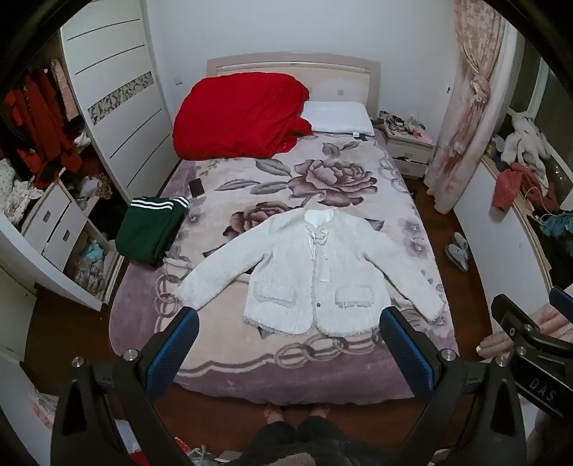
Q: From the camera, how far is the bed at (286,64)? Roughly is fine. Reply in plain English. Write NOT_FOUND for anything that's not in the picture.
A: Maybe 131cm.
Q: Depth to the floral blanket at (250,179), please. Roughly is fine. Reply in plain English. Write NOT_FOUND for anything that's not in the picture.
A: Roughly 114cm.
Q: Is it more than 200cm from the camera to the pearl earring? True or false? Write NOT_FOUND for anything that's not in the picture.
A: NOT_FOUND
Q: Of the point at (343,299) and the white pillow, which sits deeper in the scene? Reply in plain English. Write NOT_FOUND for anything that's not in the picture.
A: It's the white pillow.
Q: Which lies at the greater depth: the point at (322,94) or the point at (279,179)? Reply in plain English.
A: The point at (322,94) is the more distant one.
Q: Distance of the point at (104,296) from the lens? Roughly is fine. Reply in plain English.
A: Somewhere near 116cm.
